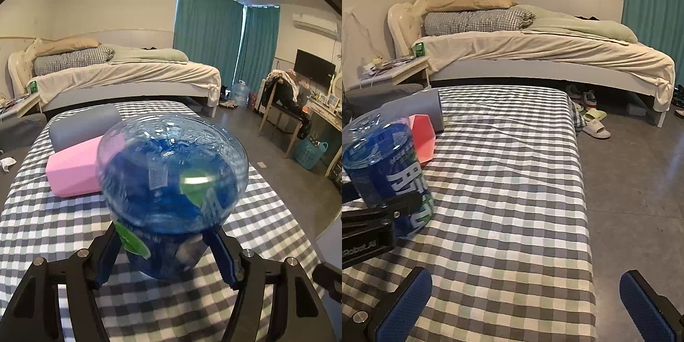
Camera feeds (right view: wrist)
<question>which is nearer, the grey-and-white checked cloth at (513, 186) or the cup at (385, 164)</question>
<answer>The cup</answer>
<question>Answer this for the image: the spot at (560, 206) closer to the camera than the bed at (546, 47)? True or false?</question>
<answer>True</answer>
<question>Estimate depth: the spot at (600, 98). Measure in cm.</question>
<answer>185 centimetres</answer>
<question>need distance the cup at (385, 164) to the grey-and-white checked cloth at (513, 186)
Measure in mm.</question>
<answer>141 millimetres</answer>
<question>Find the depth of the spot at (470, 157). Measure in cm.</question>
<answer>30 centimetres</answer>
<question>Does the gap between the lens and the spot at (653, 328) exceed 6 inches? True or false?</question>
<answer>False</answer>
